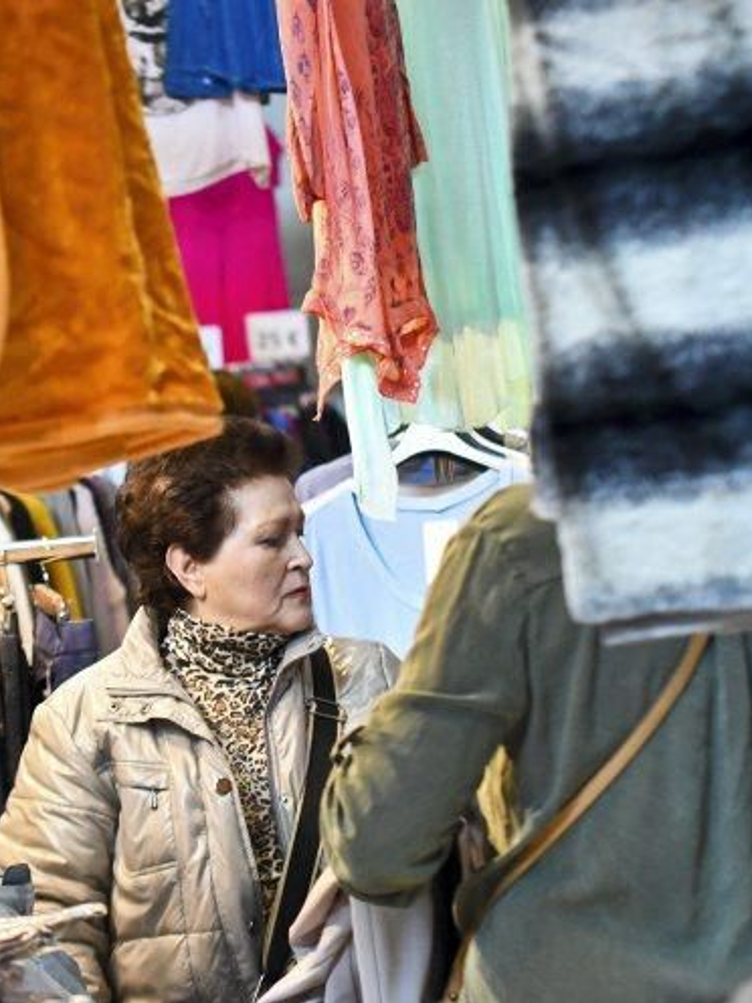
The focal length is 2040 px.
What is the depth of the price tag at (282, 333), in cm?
645.5
